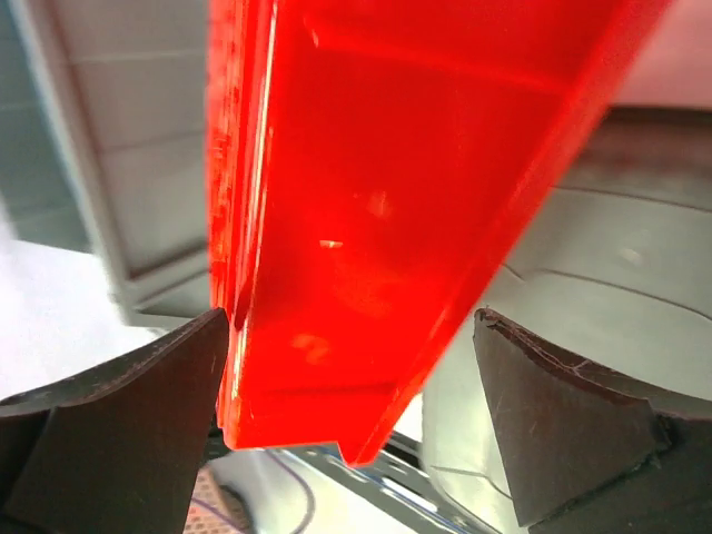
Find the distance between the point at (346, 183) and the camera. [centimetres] Around 11 cm.
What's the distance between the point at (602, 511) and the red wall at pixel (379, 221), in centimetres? Estimated: 8 cm.
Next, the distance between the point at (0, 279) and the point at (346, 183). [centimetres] It comes to 78 cm.
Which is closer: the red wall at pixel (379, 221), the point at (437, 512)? The red wall at pixel (379, 221), by the look of it.
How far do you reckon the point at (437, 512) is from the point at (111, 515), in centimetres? About 50 cm, straight-line.
